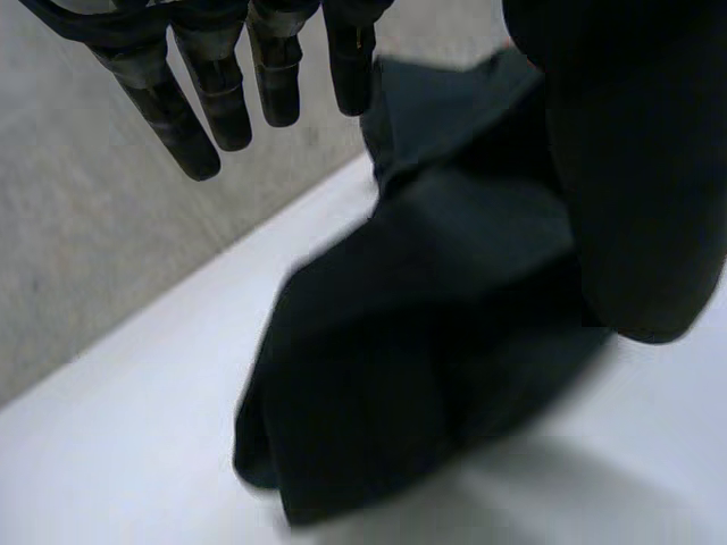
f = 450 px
| the spot at pixel (155, 315) distance to camera (centimeters) | 55.2 |
| the spot at pixel (147, 338) or the spot at pixel (142, 141) nearer camera | spot at pixel (147, 338) |
| distance between the spot at pixel (142, 141) and the spot at pixel (155, 315) (centimeters) | 22.7 |
| distance between the spot at pixel (332, 232) and the spot at pixel (99, 202) (centimeters) | 31.7 |
| distance from the spot at pixel (14, 293) to the spot at pixel (147, 338) (centimeters) | 19.3 |
